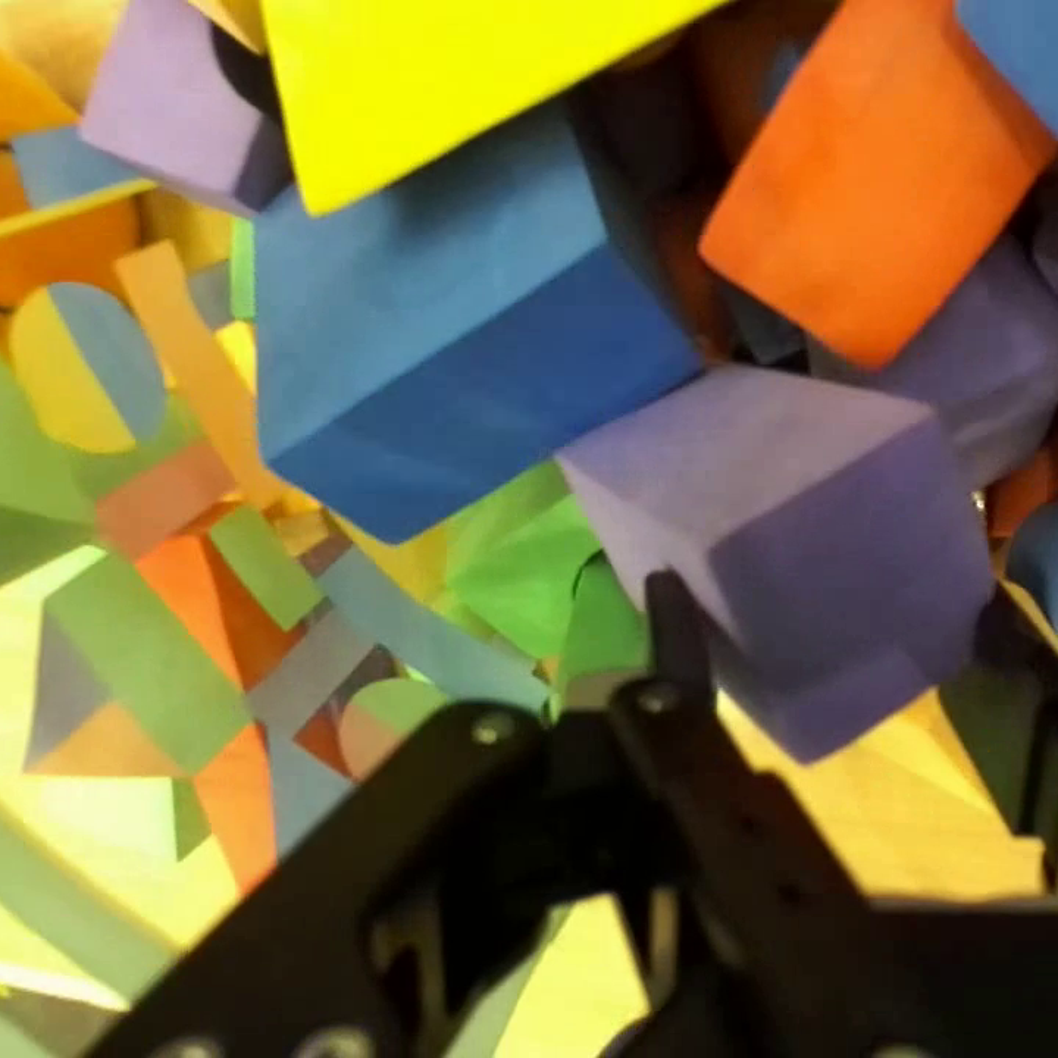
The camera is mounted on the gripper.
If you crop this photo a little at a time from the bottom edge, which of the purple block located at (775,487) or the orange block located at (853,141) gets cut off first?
The purple block
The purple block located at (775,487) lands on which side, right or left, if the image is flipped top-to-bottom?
Right
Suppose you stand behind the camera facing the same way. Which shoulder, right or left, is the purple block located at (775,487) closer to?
Right
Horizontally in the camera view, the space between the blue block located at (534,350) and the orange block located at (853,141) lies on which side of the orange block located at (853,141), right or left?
Left
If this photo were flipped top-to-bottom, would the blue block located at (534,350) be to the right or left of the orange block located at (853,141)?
Left
